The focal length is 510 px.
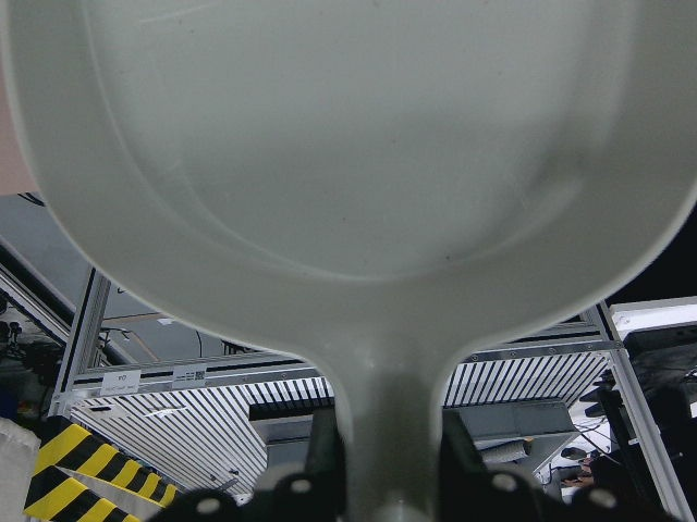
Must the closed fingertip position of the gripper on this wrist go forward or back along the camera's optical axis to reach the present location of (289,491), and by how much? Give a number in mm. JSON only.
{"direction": "back", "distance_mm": 49}

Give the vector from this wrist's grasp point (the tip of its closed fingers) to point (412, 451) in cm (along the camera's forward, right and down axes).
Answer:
(-3.2, 0.4, -0.9)

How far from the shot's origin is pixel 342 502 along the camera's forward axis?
0.405ft

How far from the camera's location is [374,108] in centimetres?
20.6

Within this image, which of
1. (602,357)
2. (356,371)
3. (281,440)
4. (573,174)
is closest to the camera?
(356,371)

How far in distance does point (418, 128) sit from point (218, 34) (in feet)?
0.281

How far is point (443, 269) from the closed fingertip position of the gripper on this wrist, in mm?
75

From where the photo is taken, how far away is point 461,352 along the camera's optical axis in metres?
0.155

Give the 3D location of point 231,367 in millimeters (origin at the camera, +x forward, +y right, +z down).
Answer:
(1064, -251, 223)

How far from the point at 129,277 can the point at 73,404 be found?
1.082 meters

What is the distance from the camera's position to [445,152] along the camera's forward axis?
209 millimetres

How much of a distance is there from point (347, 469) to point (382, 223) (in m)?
0.108

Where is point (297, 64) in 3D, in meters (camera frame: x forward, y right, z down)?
(0.199, -0.021, -0.077)

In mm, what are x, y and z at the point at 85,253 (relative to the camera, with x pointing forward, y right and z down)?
(153, -80, -2)

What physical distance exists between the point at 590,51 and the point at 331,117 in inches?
4.10

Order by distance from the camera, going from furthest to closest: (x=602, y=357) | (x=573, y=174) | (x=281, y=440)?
(x=281, y=440), (x=602, y=357), (x=573, y=174)

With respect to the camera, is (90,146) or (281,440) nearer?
(90,146)

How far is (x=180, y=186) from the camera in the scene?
0.199 metres

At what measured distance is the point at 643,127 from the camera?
18.2cm

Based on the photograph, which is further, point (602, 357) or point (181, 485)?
point (181, 485)

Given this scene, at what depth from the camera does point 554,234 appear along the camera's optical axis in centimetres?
19.3

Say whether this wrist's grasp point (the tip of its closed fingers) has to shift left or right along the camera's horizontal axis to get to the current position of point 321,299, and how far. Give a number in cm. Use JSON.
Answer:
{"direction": "left", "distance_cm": 2.3}

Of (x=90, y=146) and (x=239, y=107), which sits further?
(x=239, y=107)

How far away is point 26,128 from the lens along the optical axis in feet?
0.486

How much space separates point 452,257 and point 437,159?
0.135 feet

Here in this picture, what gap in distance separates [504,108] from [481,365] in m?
0.927

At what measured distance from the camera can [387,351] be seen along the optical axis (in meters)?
0.157
